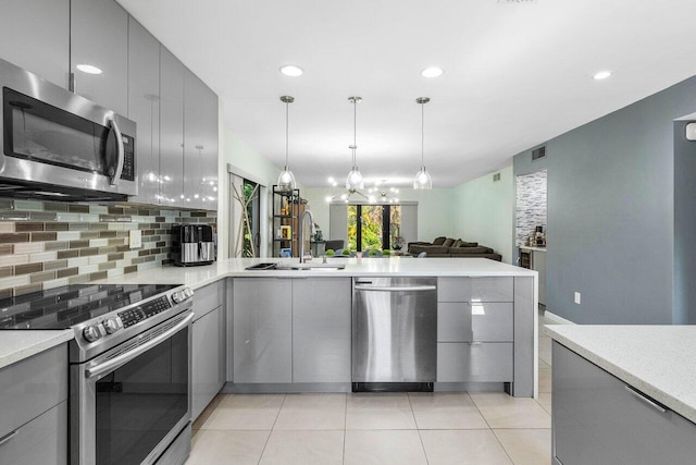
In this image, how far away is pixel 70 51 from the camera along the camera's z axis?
4.99 feet

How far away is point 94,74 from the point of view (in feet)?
5.44

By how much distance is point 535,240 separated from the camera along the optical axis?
6.11m

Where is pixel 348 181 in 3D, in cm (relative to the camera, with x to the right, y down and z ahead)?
(1, -47, 345)

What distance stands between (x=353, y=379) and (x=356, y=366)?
0.31 feet

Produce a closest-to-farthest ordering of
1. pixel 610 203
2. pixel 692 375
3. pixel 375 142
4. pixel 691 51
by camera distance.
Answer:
pixel 692 375, pixel 691 51, pixel 610 203, pixel 375 142

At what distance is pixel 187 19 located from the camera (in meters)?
2.02

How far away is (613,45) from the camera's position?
7.56 ft

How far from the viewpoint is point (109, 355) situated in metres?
1.30

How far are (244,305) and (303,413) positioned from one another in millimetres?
813

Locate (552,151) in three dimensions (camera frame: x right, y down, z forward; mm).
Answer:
(2691, -1056, 4926)

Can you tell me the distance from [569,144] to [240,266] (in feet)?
13.5

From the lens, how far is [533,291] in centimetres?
261

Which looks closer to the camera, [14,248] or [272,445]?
[14,248]

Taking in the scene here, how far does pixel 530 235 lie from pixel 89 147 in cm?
630

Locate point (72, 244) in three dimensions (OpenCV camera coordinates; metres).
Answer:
(-1.40, 0.06, 1.91)

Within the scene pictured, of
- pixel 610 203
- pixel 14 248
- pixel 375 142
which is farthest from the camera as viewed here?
pixel 375 142

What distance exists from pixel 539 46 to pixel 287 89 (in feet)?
6.03

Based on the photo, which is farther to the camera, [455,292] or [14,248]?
[455,292]

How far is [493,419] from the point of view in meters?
2.32

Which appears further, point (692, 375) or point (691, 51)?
point (691, 51)

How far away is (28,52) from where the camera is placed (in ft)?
4.34

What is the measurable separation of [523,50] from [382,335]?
2.07 metres
